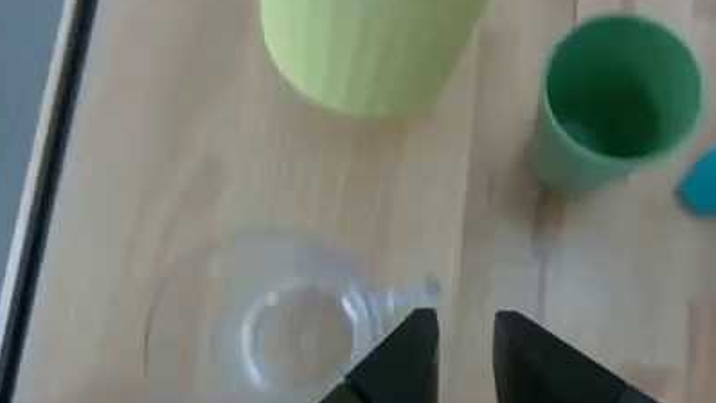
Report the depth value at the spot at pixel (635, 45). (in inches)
~12.9 in
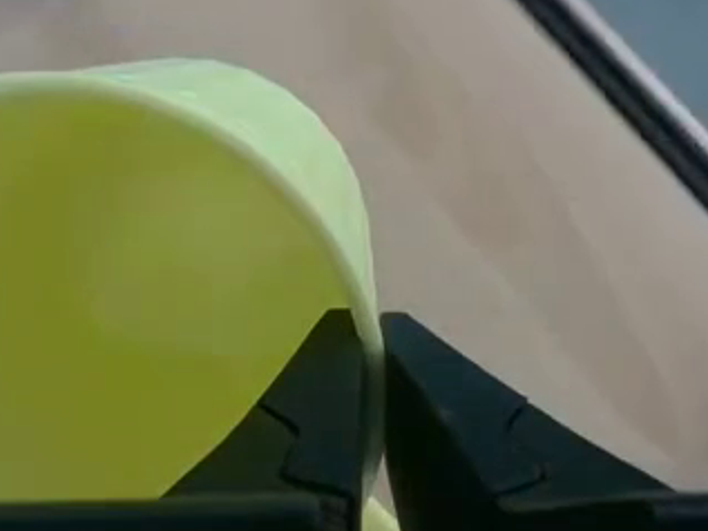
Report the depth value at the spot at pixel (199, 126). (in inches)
~3.7 in
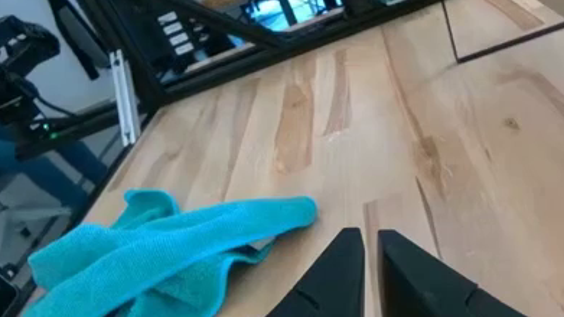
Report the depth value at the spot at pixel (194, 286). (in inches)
~12.5 in
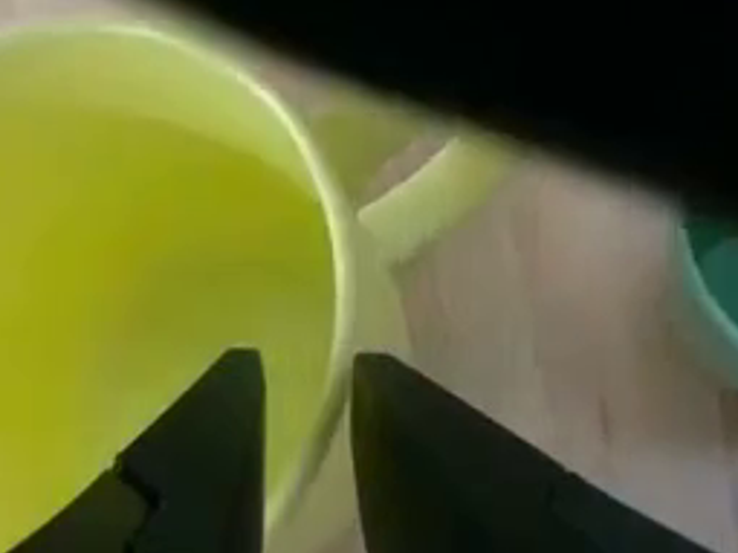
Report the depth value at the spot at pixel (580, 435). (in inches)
~13.4 in
